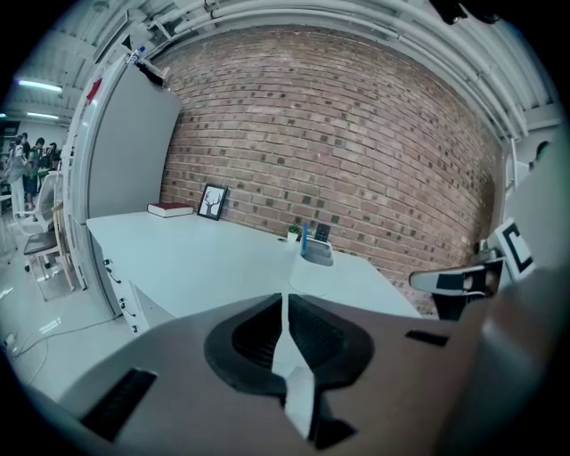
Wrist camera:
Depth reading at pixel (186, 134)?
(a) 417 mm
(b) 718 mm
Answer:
(b) 718 mm
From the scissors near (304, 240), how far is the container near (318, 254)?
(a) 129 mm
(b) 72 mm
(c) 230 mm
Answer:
(b) 72 mm
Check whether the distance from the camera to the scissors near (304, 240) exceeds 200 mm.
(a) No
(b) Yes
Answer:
(b) Yes
